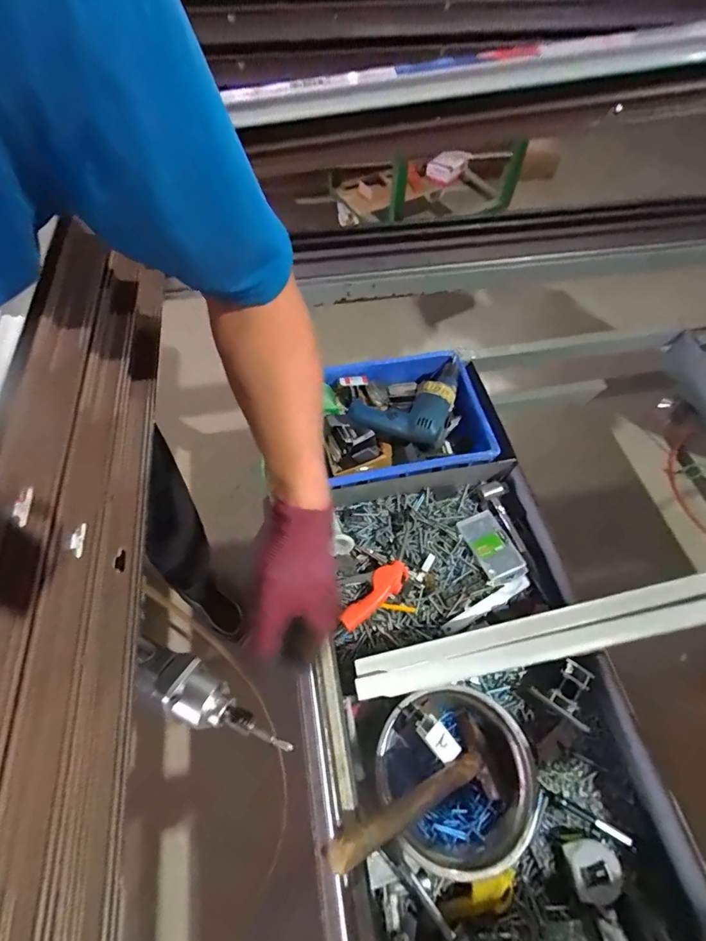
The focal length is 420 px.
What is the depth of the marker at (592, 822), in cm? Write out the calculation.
Edges: (546, 792), (634, 844)
True size parallel to the image plane ≈ 14.1 cm
Apparent size = √((634 − 546)² + (844 − 792)²) = 102 px
Depth = focal length × true size ÷ apparent size = 420 × 14.1 ÷ 102 = 58.1 cm
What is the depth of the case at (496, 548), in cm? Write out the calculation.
Edges: (473, 515), (512, 578)
True size parallel to the image plane ≈ 13.3 cm
Apparent size = √((512 − 473)² + (578 − 515)²) = 74 px
Depth = focal length × true size ÷ apparent size = 420 × 13.3 ÷ 74 = 75.5 cm
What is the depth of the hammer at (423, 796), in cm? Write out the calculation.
Edges: (332, 871), (482, 736)
True size parallel to the image plane ≈ 23.2 cm
Apparent size = √((482 − 332)² + (871 − 736)²) = 202 px
Depth = focal length × true size ÷ apparent size = 420 × 23.2 ÷ 202 = 48.2 cm
